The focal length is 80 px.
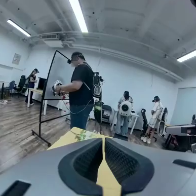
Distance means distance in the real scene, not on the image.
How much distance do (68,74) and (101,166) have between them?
1867 mm

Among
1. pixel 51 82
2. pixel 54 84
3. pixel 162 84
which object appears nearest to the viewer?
pixel 54 84

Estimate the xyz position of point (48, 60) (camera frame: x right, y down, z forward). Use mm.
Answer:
(-2641, -1982, 3582)

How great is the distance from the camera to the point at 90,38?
2.950m

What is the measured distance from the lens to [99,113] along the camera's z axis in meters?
1.271

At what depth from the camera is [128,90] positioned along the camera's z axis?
3317mm

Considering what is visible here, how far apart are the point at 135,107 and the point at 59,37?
4670mm

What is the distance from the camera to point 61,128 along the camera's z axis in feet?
6.759

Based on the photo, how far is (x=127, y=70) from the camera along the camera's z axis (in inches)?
131.30

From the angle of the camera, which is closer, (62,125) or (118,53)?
(62,125)

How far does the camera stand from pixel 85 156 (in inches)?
2.91

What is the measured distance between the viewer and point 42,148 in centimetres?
113.6

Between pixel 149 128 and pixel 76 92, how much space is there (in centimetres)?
269.5

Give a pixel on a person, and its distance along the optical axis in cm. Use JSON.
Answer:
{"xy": [78, 96], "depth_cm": 112.8}

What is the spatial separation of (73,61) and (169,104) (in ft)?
15.165

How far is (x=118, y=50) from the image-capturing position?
9.987 ft

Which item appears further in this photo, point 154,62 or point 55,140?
point 154,62

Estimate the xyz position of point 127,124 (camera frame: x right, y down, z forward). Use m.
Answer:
(0.958, 0.884, 2.324)
